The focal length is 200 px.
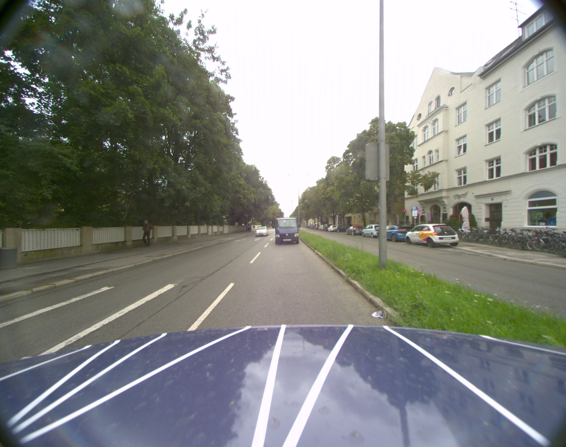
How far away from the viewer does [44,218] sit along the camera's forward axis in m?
8.89

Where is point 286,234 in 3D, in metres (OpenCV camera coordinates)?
(0.17, 0.69, 15.69)

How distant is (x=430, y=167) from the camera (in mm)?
26076

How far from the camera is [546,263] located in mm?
7781

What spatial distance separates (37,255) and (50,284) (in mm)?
3836

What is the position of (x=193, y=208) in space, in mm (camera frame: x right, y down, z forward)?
(-10007, -1947, 22025)

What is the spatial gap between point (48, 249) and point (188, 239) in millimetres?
12429

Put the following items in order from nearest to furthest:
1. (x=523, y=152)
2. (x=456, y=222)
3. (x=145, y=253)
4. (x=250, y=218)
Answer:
(x=145, y=253) < (x=523, y=152) < (x=456, y=222) < (x=250, y=218)

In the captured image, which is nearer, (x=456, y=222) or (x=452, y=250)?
(x=452, y=250)

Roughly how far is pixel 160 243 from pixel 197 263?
9.60 metres

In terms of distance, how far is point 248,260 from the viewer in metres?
9.55

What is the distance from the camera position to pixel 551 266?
293 inches

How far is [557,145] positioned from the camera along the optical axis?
1425 centimetres

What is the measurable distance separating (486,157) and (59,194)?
104 ft

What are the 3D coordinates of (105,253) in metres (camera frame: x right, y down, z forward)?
(-10.31, 1.59, 11.49)

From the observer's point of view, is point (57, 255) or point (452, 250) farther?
point (452, 250)

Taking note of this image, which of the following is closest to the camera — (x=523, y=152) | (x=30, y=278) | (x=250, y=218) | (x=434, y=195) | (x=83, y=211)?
(x=30, y=278)

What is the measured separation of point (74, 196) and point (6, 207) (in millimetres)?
2377

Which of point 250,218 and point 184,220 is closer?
point 184,220

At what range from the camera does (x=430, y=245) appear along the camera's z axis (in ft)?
43.3

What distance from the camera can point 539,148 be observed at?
15.5 metres

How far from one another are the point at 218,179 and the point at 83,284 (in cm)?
1396

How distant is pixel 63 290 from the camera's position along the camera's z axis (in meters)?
5.74
